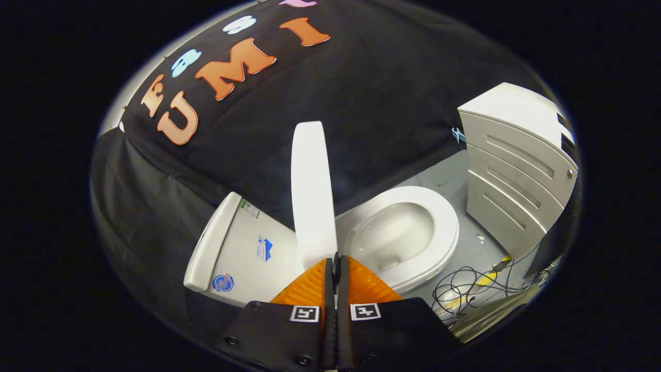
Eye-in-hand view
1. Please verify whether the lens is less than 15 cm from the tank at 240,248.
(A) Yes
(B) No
B
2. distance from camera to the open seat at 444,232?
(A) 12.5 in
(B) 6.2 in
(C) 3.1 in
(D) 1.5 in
A
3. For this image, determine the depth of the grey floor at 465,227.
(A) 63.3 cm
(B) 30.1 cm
A
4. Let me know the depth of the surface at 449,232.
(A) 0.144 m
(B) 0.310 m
B
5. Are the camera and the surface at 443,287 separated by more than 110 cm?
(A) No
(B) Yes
A
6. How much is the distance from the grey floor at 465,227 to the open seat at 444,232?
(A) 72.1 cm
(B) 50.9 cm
B
